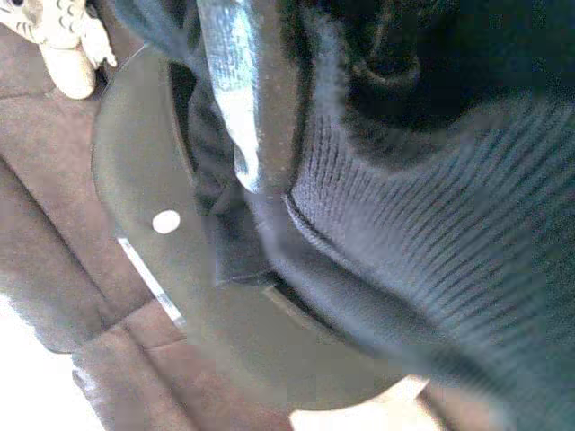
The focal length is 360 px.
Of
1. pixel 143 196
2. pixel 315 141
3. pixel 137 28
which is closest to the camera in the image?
pixel 315 141

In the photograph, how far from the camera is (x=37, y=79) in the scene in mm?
827

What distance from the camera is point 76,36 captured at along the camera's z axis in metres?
0.696

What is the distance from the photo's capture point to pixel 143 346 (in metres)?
0.855

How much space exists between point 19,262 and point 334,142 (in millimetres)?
1025

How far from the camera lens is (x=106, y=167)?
33.2 centimetres

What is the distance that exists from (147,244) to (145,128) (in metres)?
0.106

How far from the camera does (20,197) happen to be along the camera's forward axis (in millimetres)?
833

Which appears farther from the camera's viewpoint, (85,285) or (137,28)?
(85,285)

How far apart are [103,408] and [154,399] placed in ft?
0.413

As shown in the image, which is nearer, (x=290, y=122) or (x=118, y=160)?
(x=290, y=122)

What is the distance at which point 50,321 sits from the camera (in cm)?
86.6

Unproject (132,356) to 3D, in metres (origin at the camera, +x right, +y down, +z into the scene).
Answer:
(-0.387, 0.336, 0.875)

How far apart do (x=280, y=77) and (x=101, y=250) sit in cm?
93.8

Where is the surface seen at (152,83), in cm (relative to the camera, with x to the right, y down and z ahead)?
(-12.4, -12.5, 32.3)

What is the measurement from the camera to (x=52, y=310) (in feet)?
2.824

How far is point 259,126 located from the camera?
0.211 ft

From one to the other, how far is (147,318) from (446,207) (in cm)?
90.9

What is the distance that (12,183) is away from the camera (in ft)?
2.719

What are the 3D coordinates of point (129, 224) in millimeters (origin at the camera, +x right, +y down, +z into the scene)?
(-149, 4, 333)

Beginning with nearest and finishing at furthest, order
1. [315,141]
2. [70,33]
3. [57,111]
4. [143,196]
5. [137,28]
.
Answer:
[315,141]
[137,28]
[143,196]
[70,33]
[57,111]

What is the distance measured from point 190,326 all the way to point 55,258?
2.276ft

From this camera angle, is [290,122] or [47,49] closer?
[290,122]
